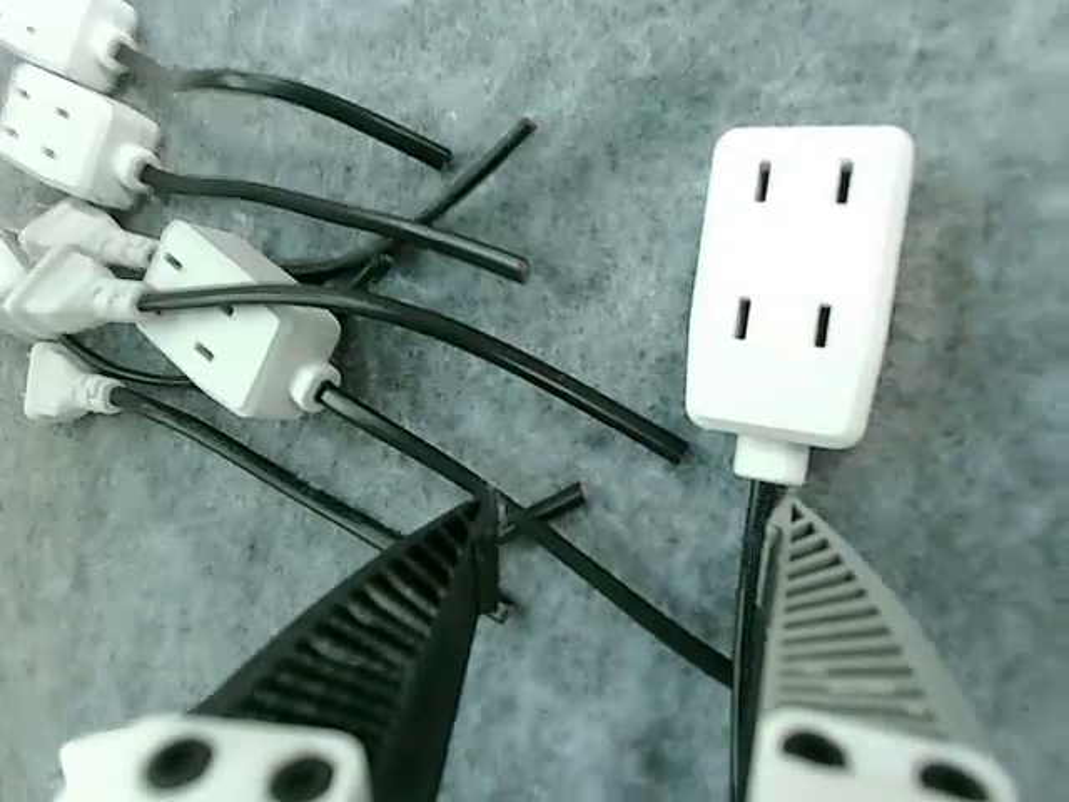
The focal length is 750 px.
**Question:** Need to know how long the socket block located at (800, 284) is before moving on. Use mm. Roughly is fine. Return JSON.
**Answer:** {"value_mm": 57}

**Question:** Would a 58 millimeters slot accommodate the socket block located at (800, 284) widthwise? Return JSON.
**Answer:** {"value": true}

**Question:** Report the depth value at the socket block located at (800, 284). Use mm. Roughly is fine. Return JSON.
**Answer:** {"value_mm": 117}

